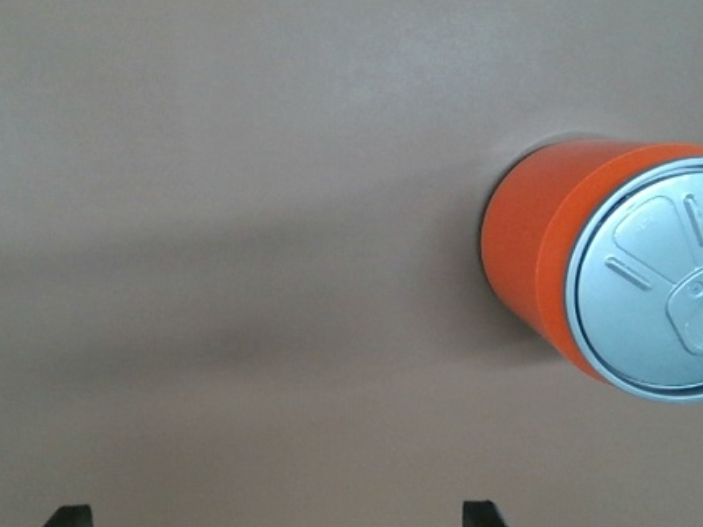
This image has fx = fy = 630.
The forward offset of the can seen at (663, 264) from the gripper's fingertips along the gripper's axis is 24.2 centimetres.
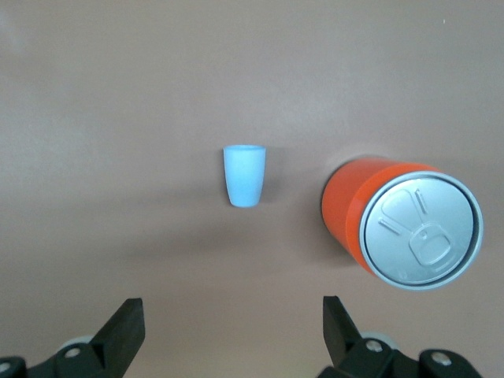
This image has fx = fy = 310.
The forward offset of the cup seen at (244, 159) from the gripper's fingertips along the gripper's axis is 37.3 centimetres.
